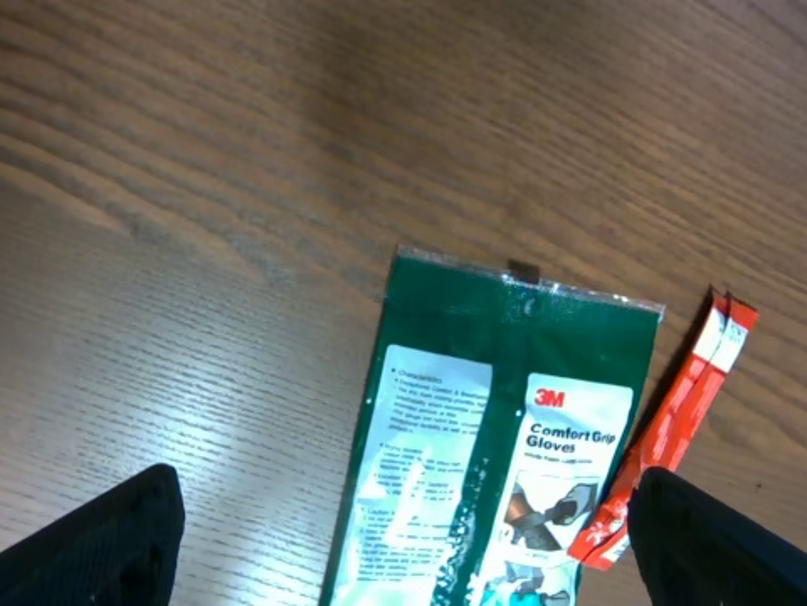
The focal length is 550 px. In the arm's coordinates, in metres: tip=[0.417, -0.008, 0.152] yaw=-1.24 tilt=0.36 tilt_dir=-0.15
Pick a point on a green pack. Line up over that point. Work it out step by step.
Green pack: pixel (508, 371)
Spot straight below the gripper: (340, 327)
Error right in the picture ≈ 0.078 m
Error up in the picture ≈ -0.020 m
Picture right, in the arm's axes = (cos(yaw), sin(yaw)) = (cos(-1.24), sin(-1.24)) = (0.325, -0.946)
Picture up, in the arm's axes = (-sin(yaw), cos(yaw)) = (0.946, 0.325)
Move = error right × picture right + error up × picture up = 0.078 × (0.325, -0.946) + (-0.020) × (0.946, 0.325) = (0.006, -0.080) m
Goal = tip + move = (0.417, -0.008) + (0.006, -0.080) = (0.423, -0.088) m
Length of the move = √(0.006² + (-0.080)²) = 0.080 m
Lined up before moving (within 0.02 m)? 0.080 ≥ 0.02, so no
